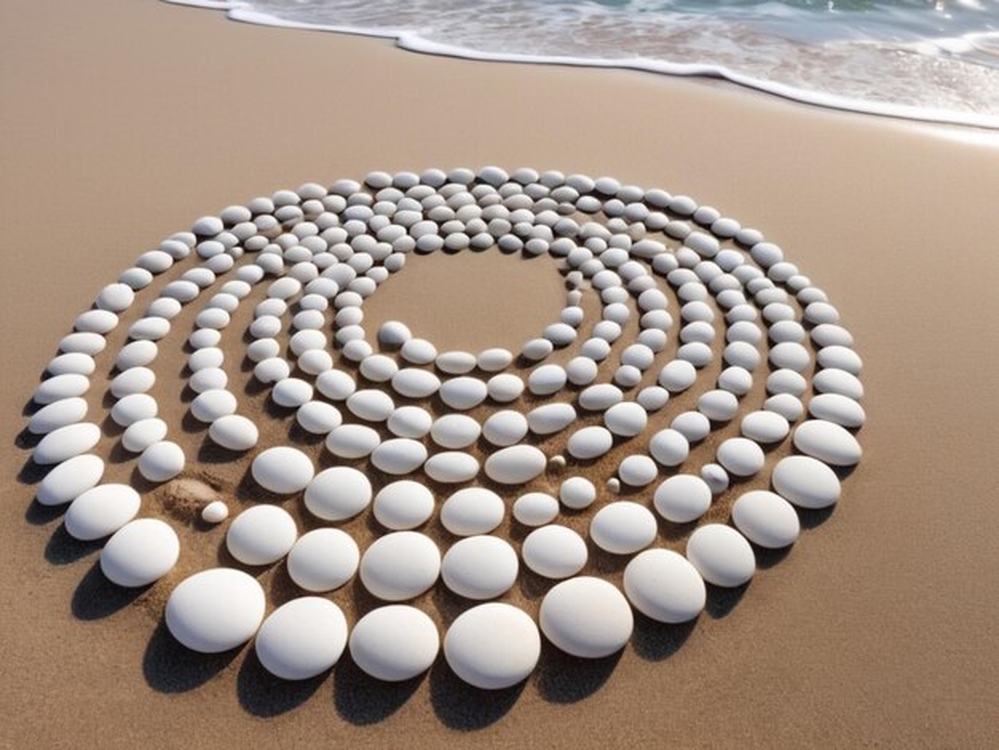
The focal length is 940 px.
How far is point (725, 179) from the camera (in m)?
1.24
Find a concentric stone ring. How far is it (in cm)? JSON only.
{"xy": [450, 434], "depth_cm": 83.8}
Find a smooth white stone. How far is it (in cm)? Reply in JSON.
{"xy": [216, 610], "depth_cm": 68.3}
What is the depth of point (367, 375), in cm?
90.8
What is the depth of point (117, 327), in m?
0.97
